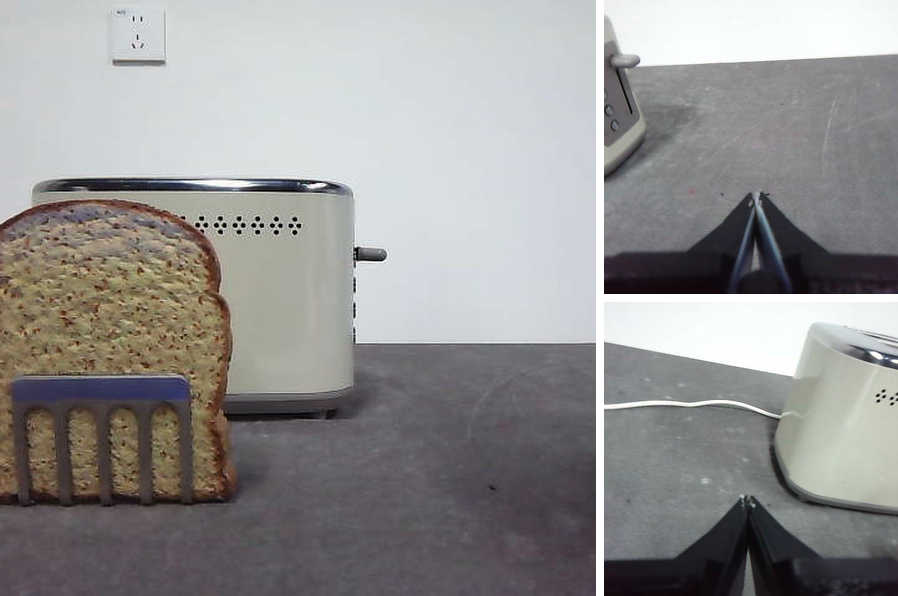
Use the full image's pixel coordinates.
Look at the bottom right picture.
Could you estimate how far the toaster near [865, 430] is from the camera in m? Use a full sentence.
The toaster near [865, 430] sits 0.260 meters from the camera.
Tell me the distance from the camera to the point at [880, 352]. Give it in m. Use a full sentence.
The camera sees the point at [880, 352] at a depth of 0.229 meters.
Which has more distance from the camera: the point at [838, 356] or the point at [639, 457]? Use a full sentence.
Checking the point at [639, 457] against the point at [838, 356], the farther from the camera turns out to be the point at [639, 457].
